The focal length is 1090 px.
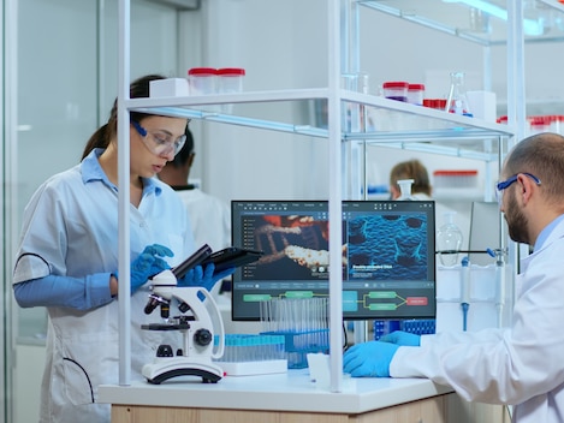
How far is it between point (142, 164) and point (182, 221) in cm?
40

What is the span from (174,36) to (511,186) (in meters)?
3.92

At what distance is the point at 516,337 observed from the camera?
2.24m

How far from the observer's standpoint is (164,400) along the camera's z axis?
88.6 inches

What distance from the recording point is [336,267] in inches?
83.9

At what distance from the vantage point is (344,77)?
285cm

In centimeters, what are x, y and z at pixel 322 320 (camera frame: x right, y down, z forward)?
(10, 26, 259)

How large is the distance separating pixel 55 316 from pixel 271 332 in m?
0.55

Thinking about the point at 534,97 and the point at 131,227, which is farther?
the point at 534,97

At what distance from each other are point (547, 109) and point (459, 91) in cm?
311

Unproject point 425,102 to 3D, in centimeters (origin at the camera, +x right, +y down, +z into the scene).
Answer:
(38, -29, 288)

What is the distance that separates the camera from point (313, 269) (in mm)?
2739

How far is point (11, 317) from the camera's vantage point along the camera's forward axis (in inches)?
165

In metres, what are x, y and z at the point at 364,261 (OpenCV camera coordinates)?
(0.21, 0.13, 2.77)

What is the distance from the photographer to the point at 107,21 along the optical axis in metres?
5.12

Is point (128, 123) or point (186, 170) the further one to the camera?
point (186, 170)

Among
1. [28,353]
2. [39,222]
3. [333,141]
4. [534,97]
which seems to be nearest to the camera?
[333,141]

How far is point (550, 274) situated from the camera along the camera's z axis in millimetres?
2239

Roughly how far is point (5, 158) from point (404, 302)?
6.65 ft

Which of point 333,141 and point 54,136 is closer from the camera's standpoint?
point 333,141

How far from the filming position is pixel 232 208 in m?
2.74

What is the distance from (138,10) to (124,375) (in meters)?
3.71

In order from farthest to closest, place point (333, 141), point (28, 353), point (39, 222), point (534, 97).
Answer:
1. point (534, 97)
2. point (28, 353)
3. point (39, 222)
4. point (333, 141)
